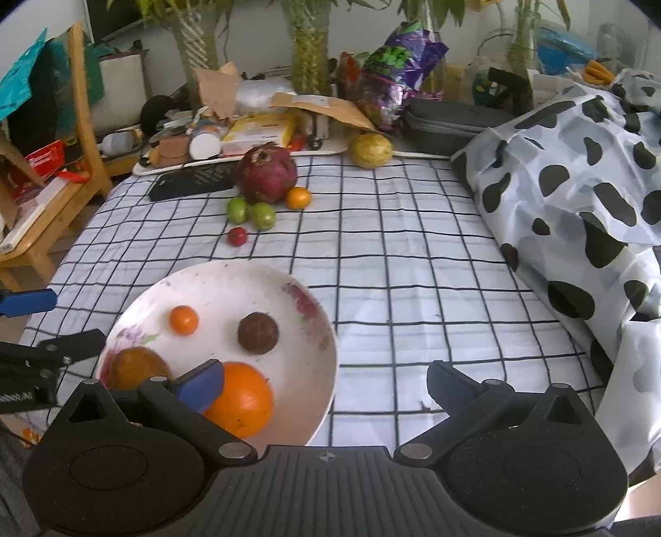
Prompt: At what distance from the camera does the white plate at (x=265, y=281) appear? In inches, please. Answer in JSON.
Response: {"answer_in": 10.5}

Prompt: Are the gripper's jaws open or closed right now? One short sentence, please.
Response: The gripper is open.

Prompt: What's the distance to the large orange at (x=244, y=403) from the camera position? In inches, please. Answer in JSON.
Response: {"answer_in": 6.8}

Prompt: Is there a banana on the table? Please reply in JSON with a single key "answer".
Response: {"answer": "no"}

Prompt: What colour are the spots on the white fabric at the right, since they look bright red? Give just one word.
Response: Black

